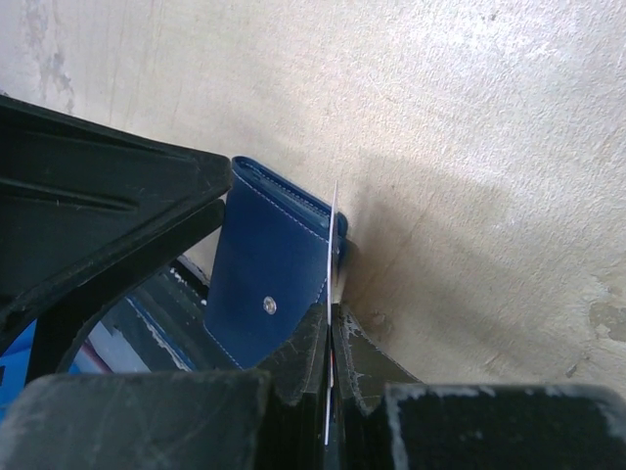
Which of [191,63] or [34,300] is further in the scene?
[191,63]

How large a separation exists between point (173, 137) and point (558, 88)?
0.712ft

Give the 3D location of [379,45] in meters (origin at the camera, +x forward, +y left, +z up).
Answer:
(0.151, -0.024, 0.068)

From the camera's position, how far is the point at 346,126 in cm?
16.9

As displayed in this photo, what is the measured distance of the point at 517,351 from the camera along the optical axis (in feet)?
0.450

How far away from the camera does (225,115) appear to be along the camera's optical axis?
0.224m

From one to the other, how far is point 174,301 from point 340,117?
7.76 inches

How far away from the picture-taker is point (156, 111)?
27.5 cm

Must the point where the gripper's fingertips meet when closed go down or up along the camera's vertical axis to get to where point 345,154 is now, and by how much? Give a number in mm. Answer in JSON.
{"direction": "up", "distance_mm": 61}

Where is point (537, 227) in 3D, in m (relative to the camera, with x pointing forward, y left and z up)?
(0.125, -0.068, 0.002)

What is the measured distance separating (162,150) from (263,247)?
6.9 centimetres

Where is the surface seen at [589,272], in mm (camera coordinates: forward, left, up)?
(117, -80, -11)

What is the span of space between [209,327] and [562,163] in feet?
0.640

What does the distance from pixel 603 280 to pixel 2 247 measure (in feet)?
0.583

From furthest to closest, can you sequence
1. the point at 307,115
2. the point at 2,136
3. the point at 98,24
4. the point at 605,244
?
1. the point at 98,24
2. the point at 307,115
3. the point at 2,136
4. the point at 605,244

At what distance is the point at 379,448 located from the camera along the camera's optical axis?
0.124 feet

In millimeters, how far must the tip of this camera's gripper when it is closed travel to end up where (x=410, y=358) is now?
46

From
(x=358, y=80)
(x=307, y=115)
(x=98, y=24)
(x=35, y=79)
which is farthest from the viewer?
(x=35, y=79)

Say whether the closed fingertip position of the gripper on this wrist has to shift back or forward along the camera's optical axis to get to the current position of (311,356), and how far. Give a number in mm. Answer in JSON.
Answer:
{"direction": "back", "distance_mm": 56}

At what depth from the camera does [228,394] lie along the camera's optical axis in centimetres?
3.3

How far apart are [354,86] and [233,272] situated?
111 millimetres

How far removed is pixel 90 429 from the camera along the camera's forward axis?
0.031 meters

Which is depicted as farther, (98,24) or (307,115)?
(98,24)

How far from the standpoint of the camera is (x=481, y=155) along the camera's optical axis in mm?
133

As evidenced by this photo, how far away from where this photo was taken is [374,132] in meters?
0.160

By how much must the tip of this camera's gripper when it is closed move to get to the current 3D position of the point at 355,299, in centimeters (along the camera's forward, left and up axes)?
(3.7, -1.2, 0.0)

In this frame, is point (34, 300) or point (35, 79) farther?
point (35, 79)
